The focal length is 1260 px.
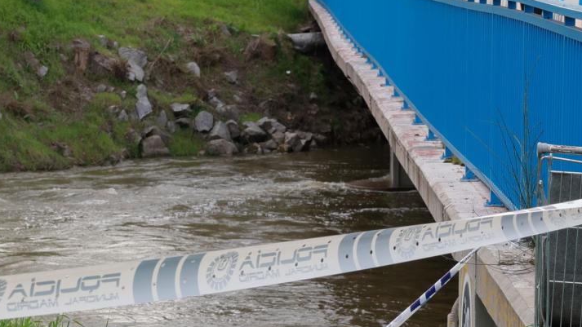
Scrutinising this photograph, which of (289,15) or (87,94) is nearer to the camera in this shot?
(87,94)

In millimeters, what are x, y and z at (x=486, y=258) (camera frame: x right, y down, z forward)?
(1130, 550, 7388)

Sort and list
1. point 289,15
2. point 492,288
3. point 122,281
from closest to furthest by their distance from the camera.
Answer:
point 122,281 < point 492,288 < point 289,15

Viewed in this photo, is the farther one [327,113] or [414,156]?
[327,113]

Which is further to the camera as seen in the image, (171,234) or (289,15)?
(289,15)

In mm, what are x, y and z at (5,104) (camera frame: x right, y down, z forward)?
(-6278, -1288, 27450)

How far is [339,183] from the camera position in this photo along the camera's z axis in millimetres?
24201

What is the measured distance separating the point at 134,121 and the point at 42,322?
17.4 m

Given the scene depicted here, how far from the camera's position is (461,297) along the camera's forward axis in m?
7.84

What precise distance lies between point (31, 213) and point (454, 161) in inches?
406

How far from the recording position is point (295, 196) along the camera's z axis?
2217 centimetres

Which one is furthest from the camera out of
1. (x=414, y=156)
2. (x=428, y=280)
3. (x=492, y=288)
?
(x=428, y=280)

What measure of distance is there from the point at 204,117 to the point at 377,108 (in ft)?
44.2

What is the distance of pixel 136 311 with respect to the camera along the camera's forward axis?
12886 millimetres

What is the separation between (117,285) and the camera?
4204 millimetres

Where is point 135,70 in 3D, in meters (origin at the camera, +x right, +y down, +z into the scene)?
(-3.79, -2.26, 30.52)

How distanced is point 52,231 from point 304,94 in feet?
51.0

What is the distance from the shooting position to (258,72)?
33302 mm

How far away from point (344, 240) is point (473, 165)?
231 inches

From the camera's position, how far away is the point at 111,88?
29.9 m

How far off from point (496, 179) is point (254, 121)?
72.1 feet

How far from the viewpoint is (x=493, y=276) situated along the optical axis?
22.9 ft

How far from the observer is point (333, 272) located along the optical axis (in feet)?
13.8
